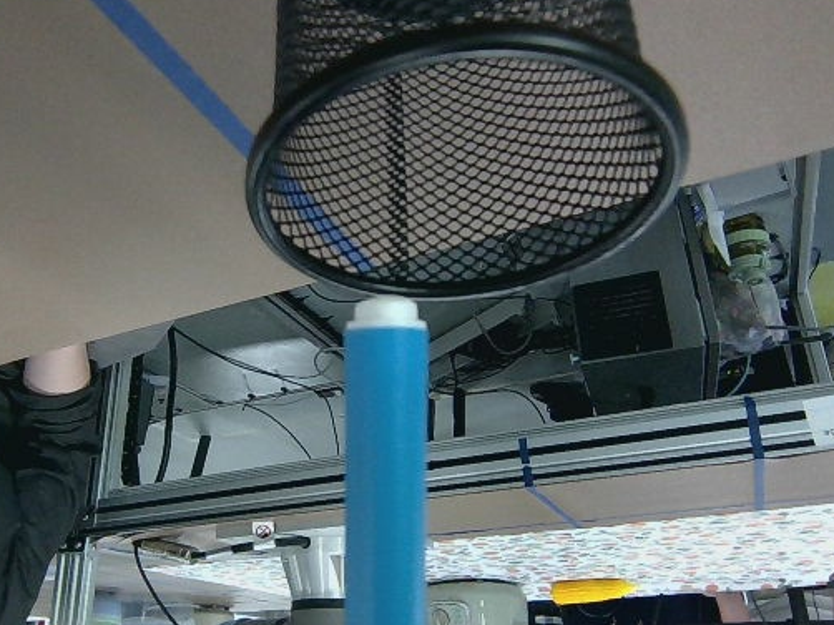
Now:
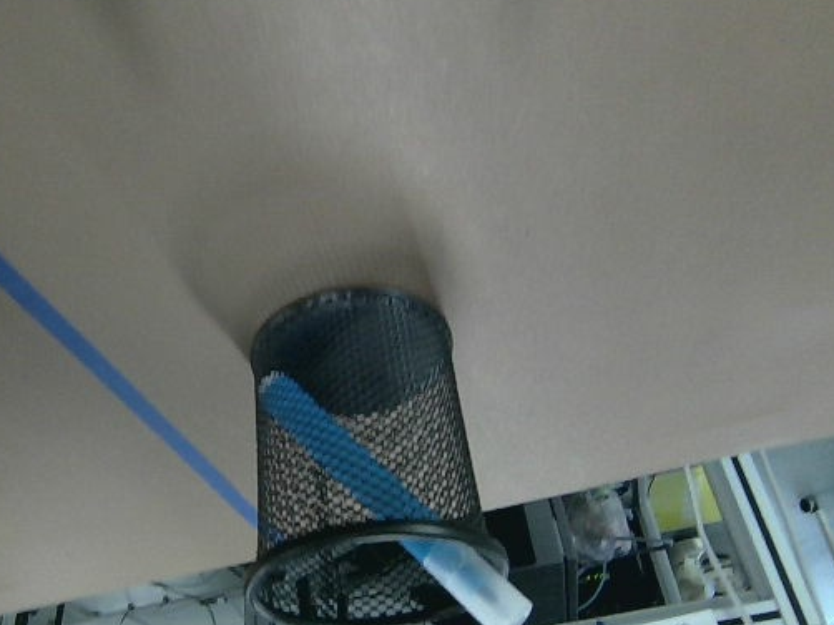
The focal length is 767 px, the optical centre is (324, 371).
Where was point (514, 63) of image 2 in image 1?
out of view
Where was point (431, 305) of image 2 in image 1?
out of view
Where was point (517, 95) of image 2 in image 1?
out of view
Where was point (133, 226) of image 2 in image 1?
out of view
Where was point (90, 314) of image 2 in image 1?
out of view
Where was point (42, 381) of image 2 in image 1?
out of view
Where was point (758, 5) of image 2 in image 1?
out of view
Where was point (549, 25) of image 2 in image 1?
out of view
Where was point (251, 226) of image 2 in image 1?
out of view
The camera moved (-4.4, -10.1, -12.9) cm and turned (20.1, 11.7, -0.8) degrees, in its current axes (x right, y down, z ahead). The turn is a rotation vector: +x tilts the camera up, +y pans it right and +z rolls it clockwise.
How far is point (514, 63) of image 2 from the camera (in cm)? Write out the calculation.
In image 1: out of view, so can't triangulate
Estimated depth ≈ 22.2 cm
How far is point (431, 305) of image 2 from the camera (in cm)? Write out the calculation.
In image 1: out of view, so can't triangulate
Estimated depth ≈ 29.3 cm
